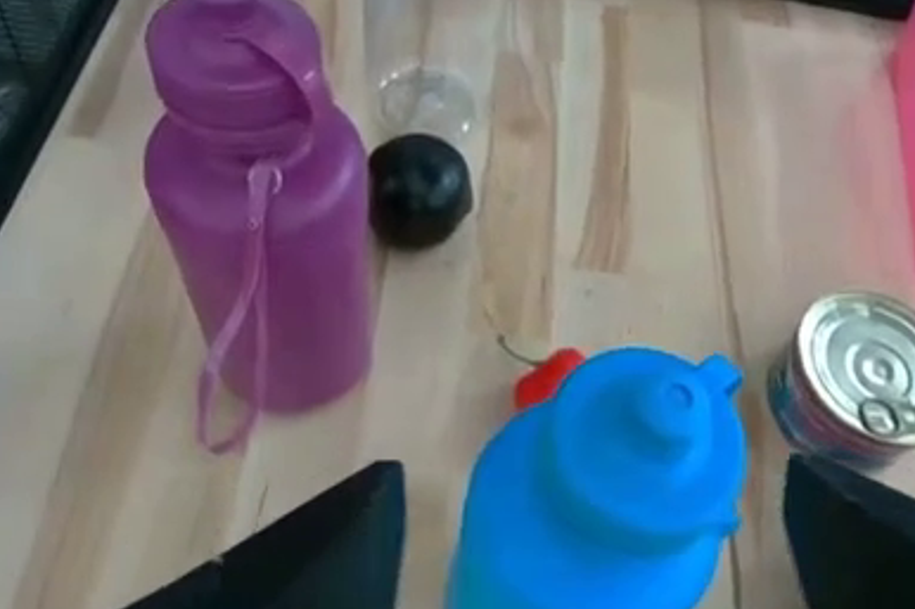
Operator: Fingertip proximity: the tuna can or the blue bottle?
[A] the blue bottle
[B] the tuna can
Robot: [A] the blue bottle
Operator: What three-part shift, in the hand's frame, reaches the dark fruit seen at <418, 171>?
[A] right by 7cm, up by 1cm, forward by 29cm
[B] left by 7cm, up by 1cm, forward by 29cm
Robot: [B] left by 7cm, up by 1cm, forward by 29cm
